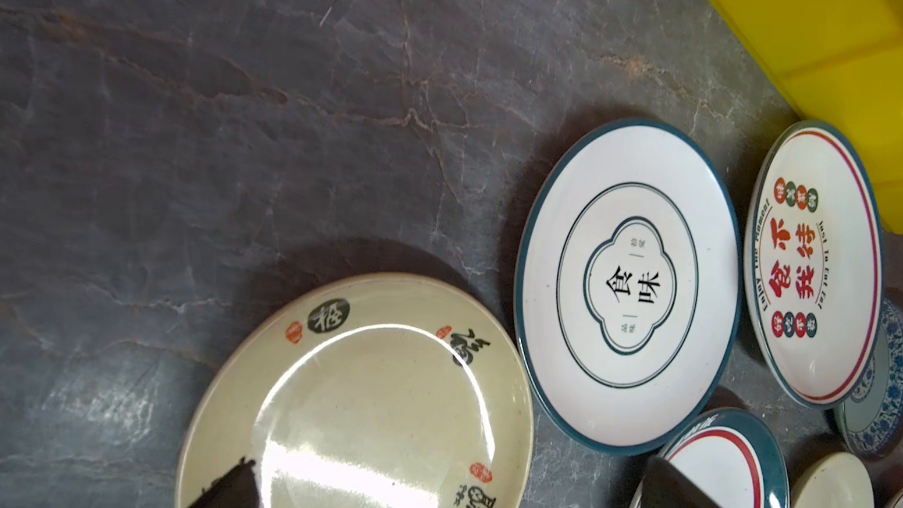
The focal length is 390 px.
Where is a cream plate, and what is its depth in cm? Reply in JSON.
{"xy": [370, 398], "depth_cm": 18.3}
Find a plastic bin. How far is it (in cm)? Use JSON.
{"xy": [863, 3], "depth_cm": 22.4}
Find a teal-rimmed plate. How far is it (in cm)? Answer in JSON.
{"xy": [724, 451], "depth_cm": 28.5}
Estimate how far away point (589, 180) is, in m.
0.222
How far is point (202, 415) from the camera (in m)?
0.144
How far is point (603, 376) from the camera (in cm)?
23.8
